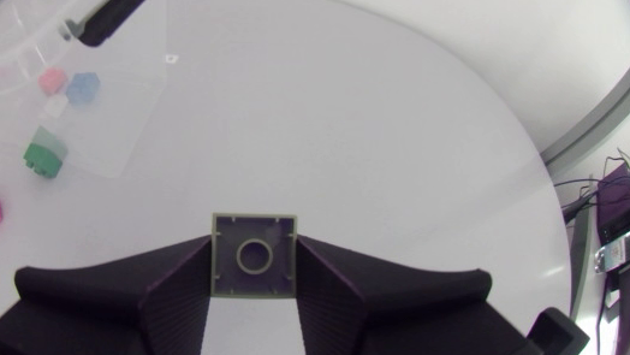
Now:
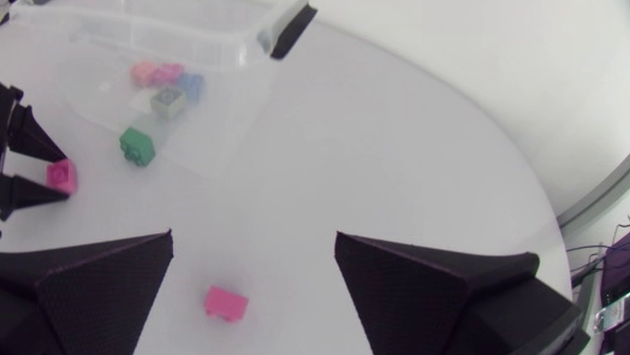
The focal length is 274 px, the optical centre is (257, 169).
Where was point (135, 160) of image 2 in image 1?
[43, 174]
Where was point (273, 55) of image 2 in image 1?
[87, 43]
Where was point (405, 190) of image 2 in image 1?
[347, 147]
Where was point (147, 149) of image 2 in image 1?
[47, 161]
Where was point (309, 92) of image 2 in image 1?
[221, 52]
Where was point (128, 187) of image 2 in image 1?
[43, 204]
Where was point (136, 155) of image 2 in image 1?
[39, 170]
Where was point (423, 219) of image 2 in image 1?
[374, 178]
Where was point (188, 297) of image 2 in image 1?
hidden
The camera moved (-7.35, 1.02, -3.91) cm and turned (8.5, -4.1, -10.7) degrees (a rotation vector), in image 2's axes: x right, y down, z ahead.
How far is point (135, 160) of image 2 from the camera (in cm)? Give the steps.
Match in image 1: (43, 174)
Lens distortion: too large to triangulate
Depth by eye ≈ 27.6 cm
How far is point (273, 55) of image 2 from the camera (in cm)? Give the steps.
Match in image 1: (87, 43)
Lens distortion: too large to triangulate
Depth by eye ≈ 15.5 cm
